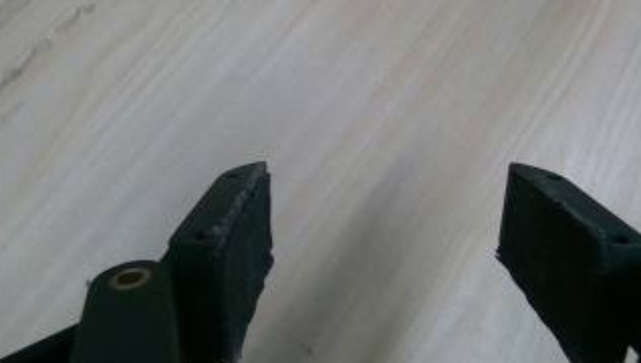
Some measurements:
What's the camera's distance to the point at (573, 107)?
Maybe 0.178m.
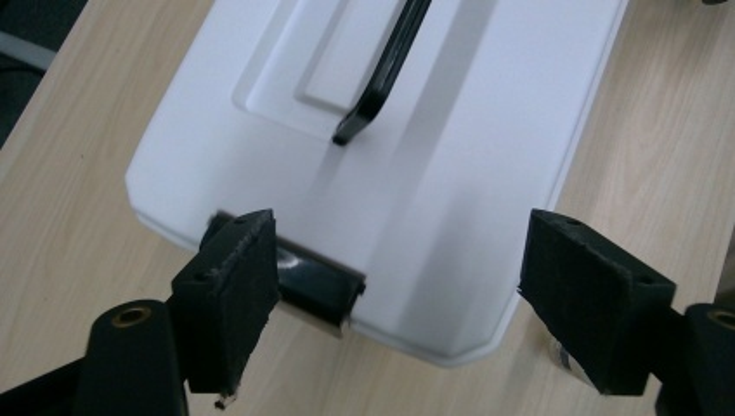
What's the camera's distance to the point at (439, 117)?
Maybe 0.155m.
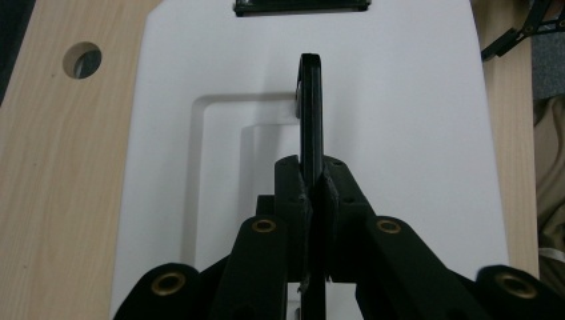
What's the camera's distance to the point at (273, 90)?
Maybe 0.126m.
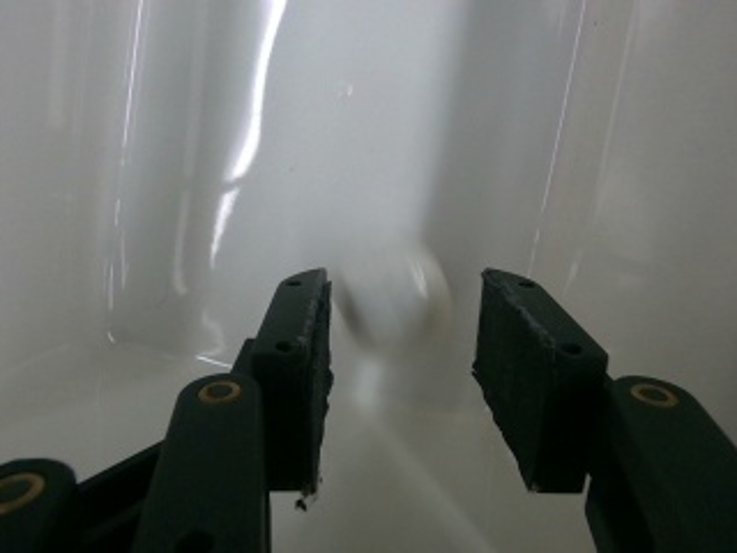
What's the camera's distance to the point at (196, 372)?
Maybe 0.188m.
